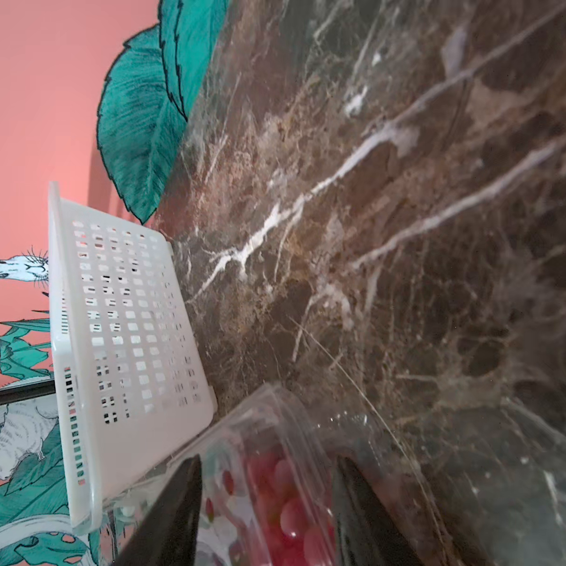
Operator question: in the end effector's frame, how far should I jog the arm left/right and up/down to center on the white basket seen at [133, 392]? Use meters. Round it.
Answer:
It's 0.09 meters left and 0.08 meters down.
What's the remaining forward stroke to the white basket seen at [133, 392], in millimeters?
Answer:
111 millimeters ahead.
